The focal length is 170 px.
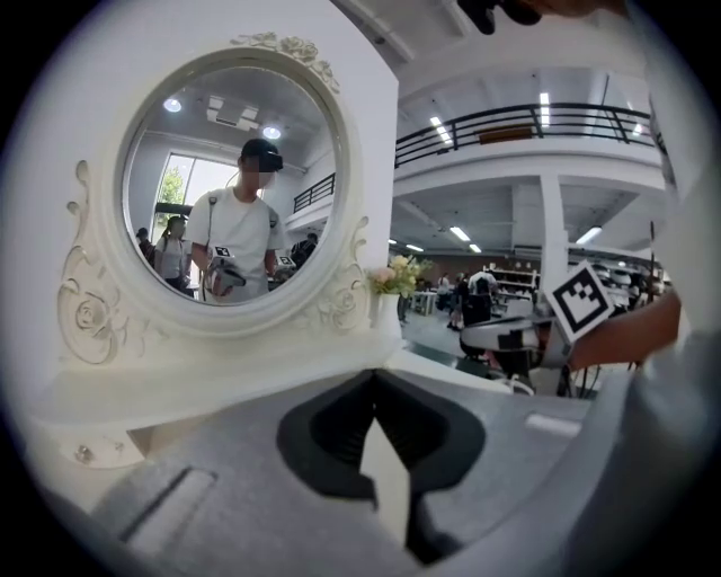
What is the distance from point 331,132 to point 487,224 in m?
4.833

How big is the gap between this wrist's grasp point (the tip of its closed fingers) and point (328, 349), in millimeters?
314

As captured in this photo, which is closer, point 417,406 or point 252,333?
point 417,406

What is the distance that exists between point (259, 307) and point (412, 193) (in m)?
3.084

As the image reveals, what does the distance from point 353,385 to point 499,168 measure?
290.4cm

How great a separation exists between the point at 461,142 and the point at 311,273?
3447 millimetres

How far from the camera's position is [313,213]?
385mm

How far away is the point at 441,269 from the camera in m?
5.043

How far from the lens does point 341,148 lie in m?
0.374

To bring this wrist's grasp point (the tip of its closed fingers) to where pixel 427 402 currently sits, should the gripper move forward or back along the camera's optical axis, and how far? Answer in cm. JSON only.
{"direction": "back", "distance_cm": 4.6}

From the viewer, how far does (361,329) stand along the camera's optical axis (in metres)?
0.515

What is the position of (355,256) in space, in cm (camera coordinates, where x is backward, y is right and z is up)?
(-47.5, -3.5, 8.5)

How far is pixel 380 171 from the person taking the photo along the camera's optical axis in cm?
53.0

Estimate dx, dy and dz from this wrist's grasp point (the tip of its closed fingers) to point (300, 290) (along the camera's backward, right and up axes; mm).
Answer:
(-246, -155, 45)

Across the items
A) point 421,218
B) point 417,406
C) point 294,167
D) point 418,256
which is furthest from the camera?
point 418,256

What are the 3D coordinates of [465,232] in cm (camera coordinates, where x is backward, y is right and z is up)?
(-443.7, 284.2, 155.9)

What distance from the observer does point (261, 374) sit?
0.253 metres

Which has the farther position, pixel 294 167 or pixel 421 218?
pixel 421 218

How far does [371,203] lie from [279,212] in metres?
0.285

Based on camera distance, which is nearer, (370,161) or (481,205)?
(370,161)

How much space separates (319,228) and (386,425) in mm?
397

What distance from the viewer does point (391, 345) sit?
45.6 centimetres

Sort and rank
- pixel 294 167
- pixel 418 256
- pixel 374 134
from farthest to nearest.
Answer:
pixel 418 256 > pixel 374 134 > pixel 294 167

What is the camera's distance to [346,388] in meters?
0.081

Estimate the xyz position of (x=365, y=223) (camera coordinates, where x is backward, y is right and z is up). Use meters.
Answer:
(-0.489, -0.007, 0.187)

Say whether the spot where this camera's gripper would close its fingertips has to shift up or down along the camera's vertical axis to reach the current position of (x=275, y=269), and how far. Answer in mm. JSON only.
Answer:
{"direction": "up", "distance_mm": 89}

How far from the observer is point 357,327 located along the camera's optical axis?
1.645 feet
